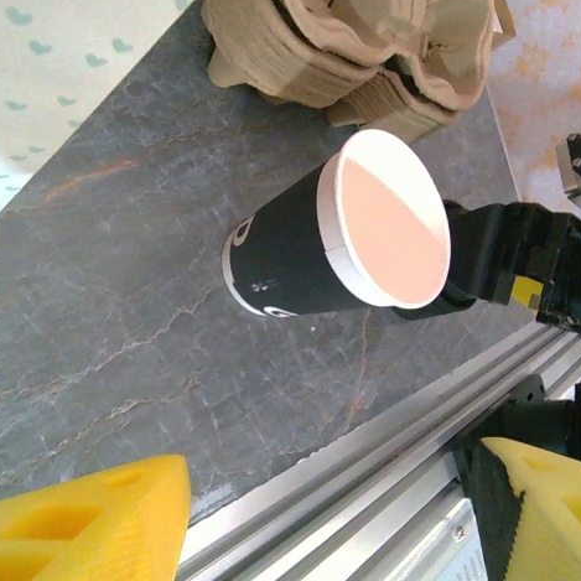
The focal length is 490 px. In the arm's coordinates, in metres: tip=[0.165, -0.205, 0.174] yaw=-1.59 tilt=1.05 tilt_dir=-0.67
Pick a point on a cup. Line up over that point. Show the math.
Cup: at (356, 237)
Where the gripper would land: (46, 454)
Offset right in the picture: about 0.076 m
Offset up in the picture: about 0.088 m
Picture right, in the arm's axes = (cos(yaw), sin(yaw)) = (cos(-1.59), sin(-1.59)) = (-0.019, -1.000)
Picture up, in the arm's axes = (-sin(yaw), cos(yaw)) = (1.000, -0.019)
Move = offset right * picture right + offset up * picture up = 0.076 * (-0.019, -1.000) + 0.088 * (1.000, -0.019) = (0.087, -0.078) m
Target = tip + move = (0.165, -0.205) + (0.087, -0.078) = (0.252, -0.283) m
Length of the move = sqrt(0.087^2 + (-0.078)^2) = 0.117 m
Lined up before the move (within 0.02 m)? 0.117 >= 0.02, so no
